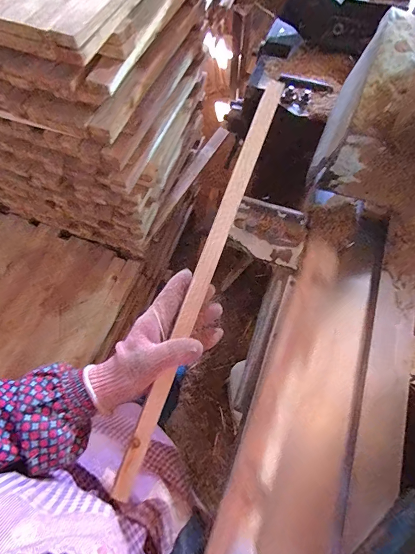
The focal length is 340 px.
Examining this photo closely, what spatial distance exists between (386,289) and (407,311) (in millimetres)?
45

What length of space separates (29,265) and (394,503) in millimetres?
1053

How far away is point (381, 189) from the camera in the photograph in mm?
560

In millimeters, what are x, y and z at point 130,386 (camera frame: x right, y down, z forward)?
(-82, 114, 356)

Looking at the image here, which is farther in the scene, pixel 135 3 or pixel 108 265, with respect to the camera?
pixel 108 265

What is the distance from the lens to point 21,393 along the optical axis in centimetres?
33.9

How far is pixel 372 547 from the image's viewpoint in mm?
420

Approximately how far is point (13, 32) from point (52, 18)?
61mm

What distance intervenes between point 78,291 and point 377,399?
812 millimetres

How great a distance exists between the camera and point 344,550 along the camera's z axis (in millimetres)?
429

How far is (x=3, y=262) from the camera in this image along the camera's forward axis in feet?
3.450

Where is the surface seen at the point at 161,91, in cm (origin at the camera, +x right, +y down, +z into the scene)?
(-10.1, -40.5, 70.8)

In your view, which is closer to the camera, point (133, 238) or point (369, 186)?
point (369, 186)

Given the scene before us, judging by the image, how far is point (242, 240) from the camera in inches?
24.55

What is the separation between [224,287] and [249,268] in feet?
0.448

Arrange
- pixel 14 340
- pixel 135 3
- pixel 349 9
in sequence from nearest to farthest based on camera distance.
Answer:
1. pixel 135 3
2. pixel 349 9
3. pixel 14 340

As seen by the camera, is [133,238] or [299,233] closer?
[299,233]

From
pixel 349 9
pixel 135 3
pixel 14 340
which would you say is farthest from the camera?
pixel 14 340

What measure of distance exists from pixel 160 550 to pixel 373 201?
0.600m

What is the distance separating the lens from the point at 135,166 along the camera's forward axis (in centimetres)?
71.4

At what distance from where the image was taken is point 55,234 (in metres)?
1.075

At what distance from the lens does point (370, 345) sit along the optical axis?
54.2 centimetres

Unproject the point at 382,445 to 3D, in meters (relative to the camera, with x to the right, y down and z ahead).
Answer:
(0.237, 0.228, 0.484)
